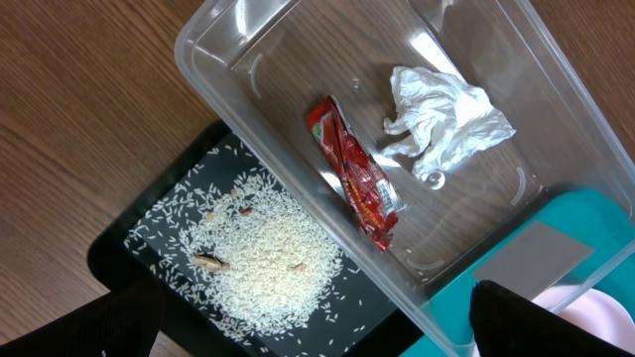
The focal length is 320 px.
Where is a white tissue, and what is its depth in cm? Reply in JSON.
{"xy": [450, 118], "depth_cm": 24.5}
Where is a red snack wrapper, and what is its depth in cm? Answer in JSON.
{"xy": [375, 202], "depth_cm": 28.4}
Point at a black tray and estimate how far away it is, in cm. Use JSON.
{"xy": [389, 335], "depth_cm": 33.2}
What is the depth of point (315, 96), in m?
0.290
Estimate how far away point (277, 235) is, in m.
0.311
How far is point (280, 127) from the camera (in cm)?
29.3
